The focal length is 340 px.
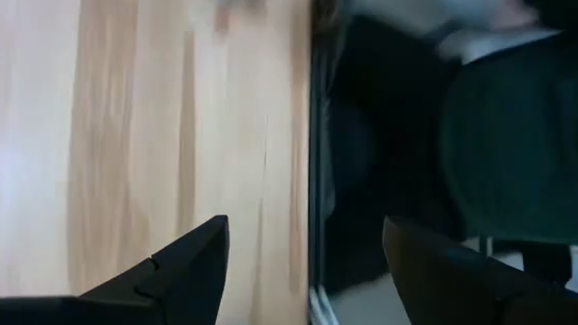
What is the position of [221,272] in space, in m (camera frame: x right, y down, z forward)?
(-0.019, 0.031, 0.094)

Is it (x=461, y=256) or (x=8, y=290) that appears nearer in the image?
(x=461, y=256)

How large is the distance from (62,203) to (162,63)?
0.571 ft

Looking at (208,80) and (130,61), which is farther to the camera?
(208,80)

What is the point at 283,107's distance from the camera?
0.45 m

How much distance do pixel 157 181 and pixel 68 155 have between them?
83mm

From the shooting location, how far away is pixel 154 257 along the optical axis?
7.4cm

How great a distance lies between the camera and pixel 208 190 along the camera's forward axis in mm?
376

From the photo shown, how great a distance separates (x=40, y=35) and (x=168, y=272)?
1.107 ft

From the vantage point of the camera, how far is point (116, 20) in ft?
1.11

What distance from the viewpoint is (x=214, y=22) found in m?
0.41

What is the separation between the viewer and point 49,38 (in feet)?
0.99

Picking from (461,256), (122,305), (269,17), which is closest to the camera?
(122,305)

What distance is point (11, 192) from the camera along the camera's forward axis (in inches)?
10.76

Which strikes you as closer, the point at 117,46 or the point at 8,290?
the point at 8,290

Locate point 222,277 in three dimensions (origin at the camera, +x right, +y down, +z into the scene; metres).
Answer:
(-0.019, 0.033, 0.095)

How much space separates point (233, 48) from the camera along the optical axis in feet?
1.36

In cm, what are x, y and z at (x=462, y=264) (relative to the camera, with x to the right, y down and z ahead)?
(3.7, 2.2, 7.2)

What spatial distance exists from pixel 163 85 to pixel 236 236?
187 mm

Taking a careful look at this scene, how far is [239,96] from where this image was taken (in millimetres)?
414

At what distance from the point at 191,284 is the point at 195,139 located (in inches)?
12.64

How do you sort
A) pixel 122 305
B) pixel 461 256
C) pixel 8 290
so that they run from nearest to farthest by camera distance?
pixel 122 305
pixel 461 256
pixel 8 290

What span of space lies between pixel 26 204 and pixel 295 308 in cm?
29.4
